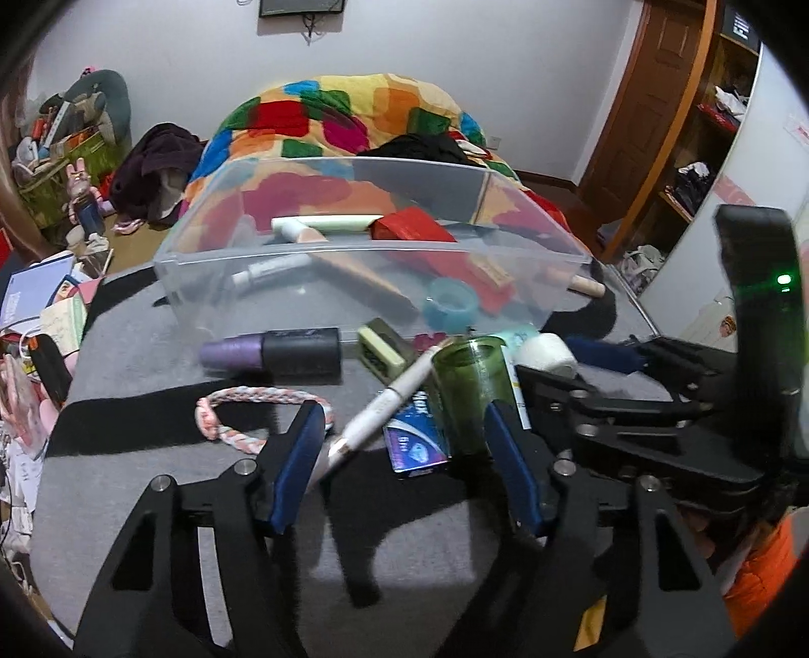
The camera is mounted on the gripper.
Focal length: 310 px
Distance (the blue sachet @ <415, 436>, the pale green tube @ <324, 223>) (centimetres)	21
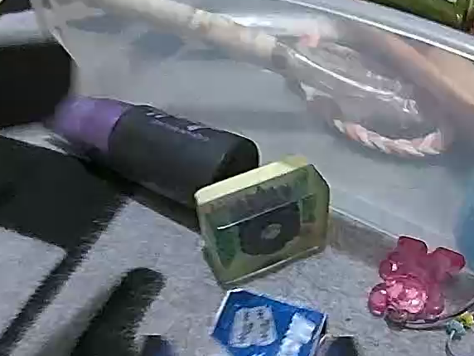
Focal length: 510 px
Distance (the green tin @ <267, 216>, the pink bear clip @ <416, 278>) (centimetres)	5
